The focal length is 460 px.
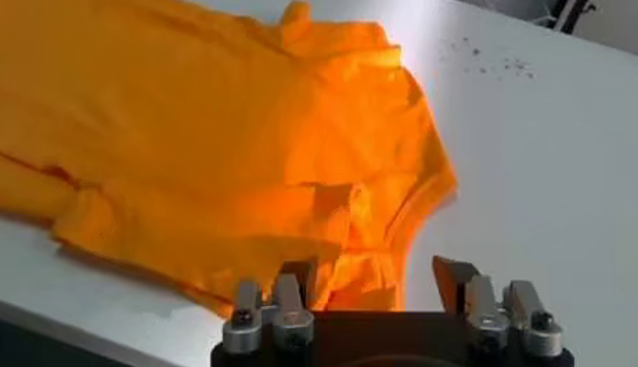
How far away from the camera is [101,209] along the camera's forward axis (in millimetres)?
305

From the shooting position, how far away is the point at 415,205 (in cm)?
34.8

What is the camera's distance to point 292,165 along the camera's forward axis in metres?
0.358

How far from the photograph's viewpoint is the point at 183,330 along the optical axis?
0.862 feet

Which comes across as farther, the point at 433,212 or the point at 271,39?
the point at 271,39

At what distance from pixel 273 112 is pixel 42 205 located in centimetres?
17.9

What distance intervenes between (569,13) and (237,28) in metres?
1.573

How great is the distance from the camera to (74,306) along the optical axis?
263 millimetres

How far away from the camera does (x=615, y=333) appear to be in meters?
0.295

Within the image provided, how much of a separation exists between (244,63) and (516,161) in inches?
10.74

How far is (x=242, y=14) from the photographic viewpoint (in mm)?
516

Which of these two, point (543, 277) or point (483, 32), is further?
point (483, 32)

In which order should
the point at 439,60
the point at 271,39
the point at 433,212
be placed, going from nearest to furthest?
the point at 433,212, the point at 271,39, the point at 439,60

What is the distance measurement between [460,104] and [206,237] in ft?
0.959

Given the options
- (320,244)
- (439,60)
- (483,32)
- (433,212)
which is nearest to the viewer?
(320,244)

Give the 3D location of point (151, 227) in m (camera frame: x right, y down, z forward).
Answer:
(-0.106, 0.028, 0.301)

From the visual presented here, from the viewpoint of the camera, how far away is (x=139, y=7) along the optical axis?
485 millimetres

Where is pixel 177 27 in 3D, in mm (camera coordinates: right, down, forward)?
(-142, -159, 469)

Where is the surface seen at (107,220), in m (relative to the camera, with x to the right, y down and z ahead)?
(-0.133, 0.023, 0.301)

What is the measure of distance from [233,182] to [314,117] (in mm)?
102

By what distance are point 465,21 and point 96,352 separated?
568mm

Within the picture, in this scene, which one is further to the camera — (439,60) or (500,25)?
(500,25)

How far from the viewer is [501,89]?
1.620 feet
